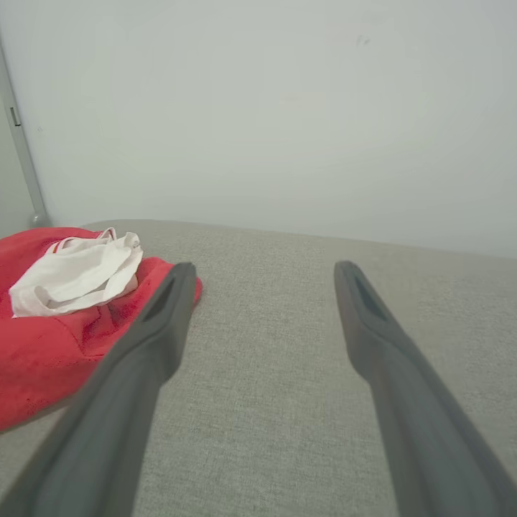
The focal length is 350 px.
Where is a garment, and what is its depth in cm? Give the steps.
Location: (82, 273)
Opposite edges: (9, 290), (142, 255)
Size in the image = sqrt((142 - 9)^2 + (290 - 255)^2) = 138 px
Real size ≈ 10.8 cm
Depth = focal length * real size / size in the image = 350 * 10.8 / 138 = 27.4 cm
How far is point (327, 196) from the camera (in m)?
0.671
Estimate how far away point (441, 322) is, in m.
0.321
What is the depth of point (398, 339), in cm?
7.5
